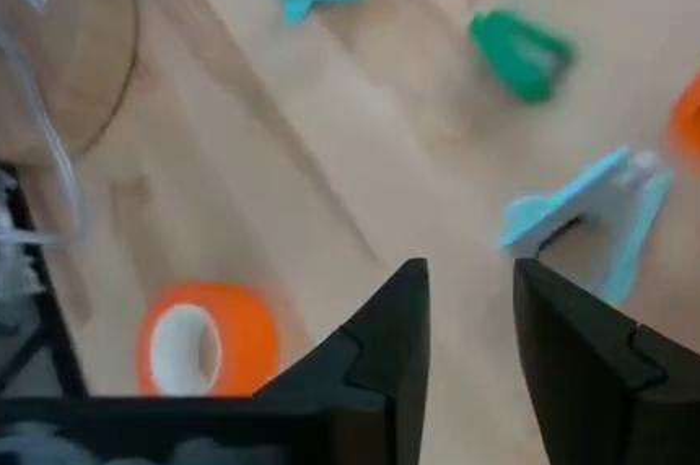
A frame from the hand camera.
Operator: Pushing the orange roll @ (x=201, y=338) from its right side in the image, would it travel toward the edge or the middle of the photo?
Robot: the edge
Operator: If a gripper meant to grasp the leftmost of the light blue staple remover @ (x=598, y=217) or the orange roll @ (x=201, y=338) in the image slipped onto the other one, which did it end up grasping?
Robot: the light blue staple remover
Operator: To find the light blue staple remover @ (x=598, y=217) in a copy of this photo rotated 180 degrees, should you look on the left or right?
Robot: left
